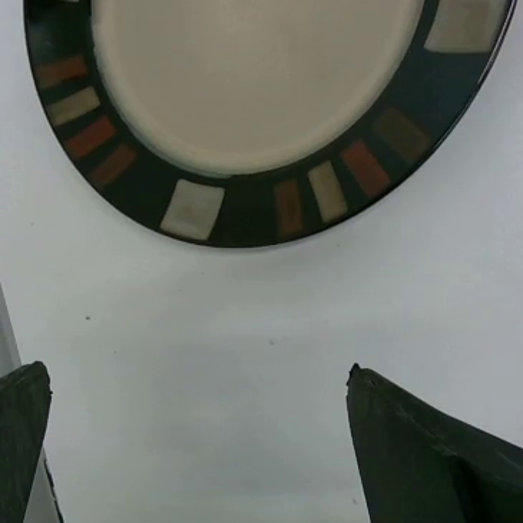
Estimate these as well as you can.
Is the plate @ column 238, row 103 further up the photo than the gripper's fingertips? Yes.
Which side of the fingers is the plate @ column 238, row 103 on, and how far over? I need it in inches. Around 0.6in to the right.
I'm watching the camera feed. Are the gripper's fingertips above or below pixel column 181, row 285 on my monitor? The gripper's fingertips appear below pixel column 181, row 285 in the image.
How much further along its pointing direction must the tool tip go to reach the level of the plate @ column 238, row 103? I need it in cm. 16.1cm in the pointing direction.
